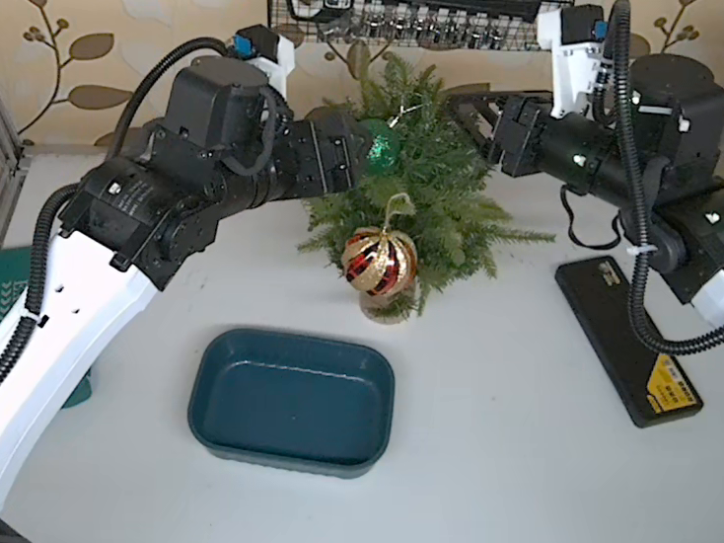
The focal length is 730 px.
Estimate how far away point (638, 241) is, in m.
0.53
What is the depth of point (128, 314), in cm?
47.3
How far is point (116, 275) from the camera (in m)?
0.45
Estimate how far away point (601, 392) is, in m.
0.97
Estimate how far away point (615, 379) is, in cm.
94.8
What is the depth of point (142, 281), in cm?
46.4
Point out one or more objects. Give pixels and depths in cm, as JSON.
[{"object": "teal plastic tray", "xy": [329, 411], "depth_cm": 94.0}]
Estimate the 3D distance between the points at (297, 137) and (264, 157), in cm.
7.9
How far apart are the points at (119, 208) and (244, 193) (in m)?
0.11
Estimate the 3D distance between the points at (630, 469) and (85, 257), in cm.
77.5
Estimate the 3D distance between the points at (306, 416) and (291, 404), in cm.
3.3
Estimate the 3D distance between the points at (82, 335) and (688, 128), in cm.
42.8
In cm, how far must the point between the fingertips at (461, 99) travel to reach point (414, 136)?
8.1
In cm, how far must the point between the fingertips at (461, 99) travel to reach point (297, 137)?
18.9
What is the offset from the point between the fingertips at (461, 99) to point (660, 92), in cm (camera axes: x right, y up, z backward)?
10.2, -2.7, 18.4
